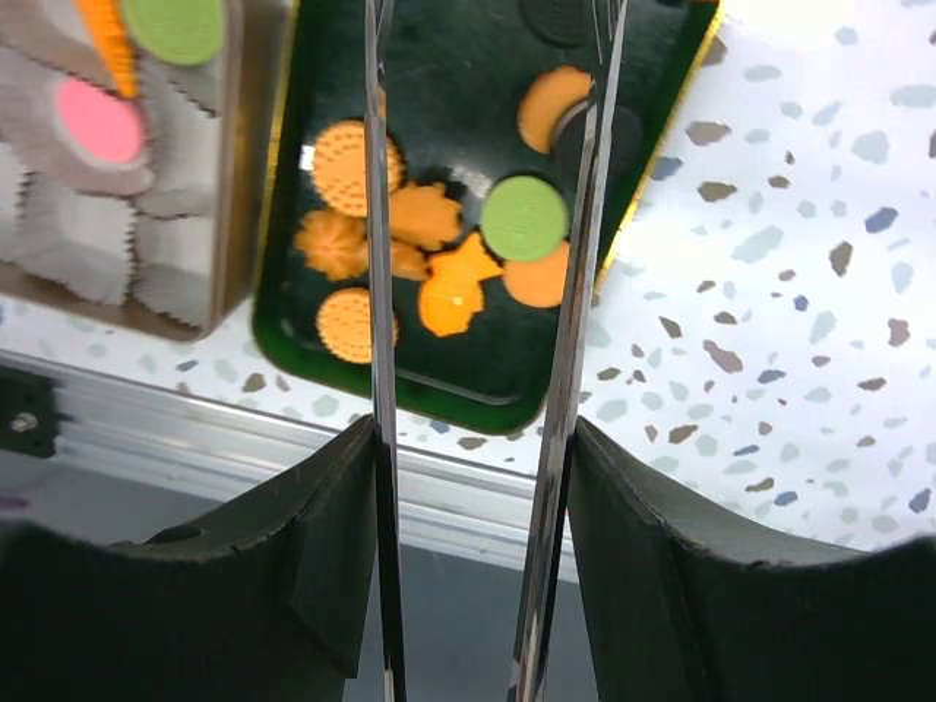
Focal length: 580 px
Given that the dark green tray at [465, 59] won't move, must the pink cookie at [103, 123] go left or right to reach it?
right
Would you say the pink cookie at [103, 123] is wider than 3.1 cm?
yes
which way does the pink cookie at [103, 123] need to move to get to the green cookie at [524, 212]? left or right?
right
